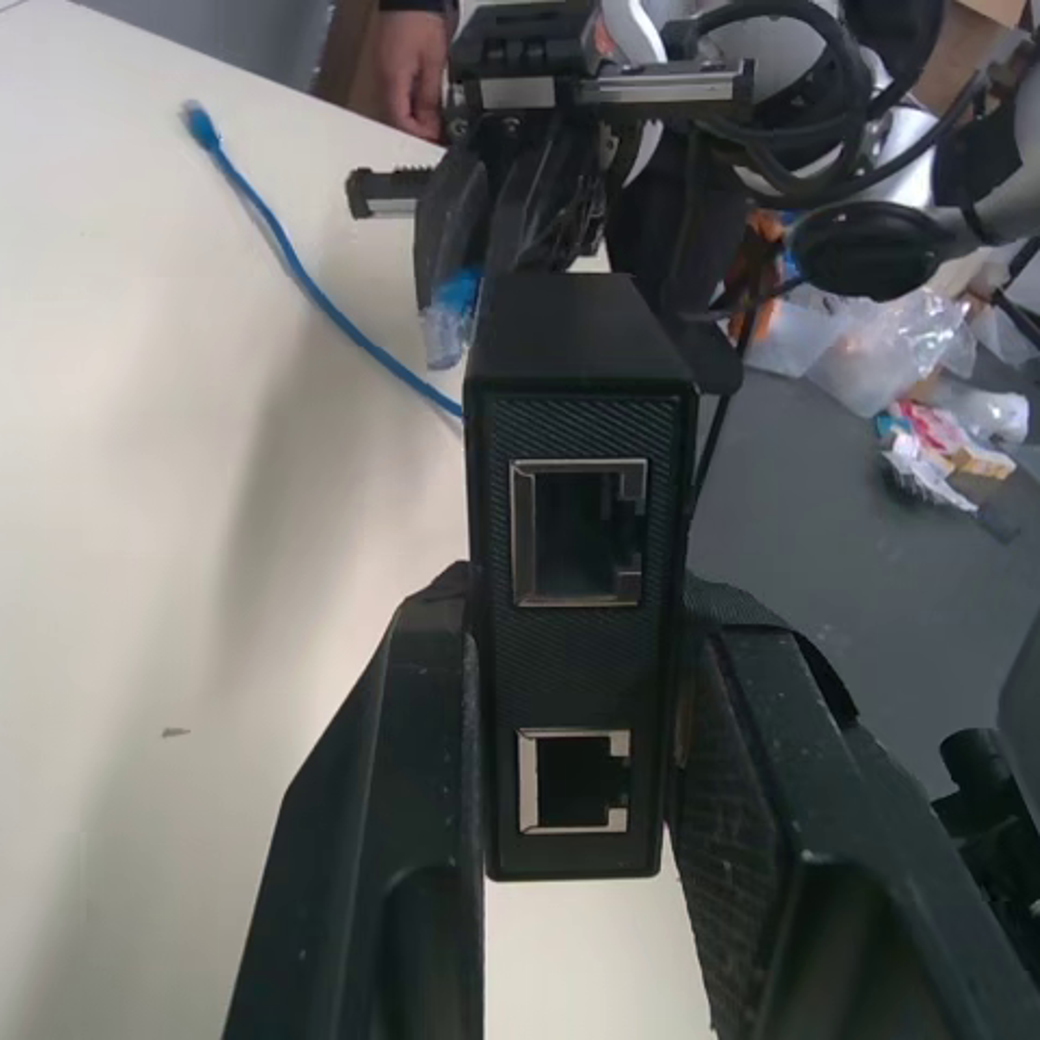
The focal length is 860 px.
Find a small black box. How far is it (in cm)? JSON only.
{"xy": [579, 399], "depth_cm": 7.7}
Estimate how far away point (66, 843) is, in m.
0.184
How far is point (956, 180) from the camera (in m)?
0.335
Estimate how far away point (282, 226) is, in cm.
41.4
